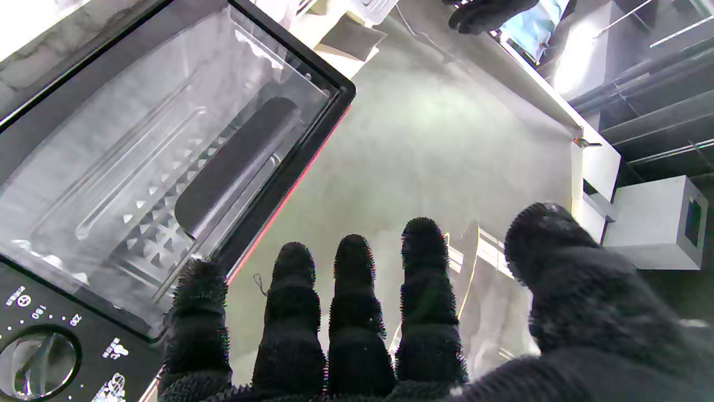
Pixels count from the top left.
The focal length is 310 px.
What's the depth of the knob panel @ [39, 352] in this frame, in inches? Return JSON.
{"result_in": 6.4}
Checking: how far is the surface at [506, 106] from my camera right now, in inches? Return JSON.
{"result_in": 46.1}
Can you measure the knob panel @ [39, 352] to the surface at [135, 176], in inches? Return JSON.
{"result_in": 9.6}
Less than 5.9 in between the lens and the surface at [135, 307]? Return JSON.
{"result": false}
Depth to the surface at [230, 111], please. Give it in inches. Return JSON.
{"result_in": 15.7}
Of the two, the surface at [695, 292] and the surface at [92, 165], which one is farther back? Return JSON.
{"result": "surface at [695, 292]"}
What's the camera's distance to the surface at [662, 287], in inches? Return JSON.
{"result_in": 81.0}
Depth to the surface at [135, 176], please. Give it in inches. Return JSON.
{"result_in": 14.3}
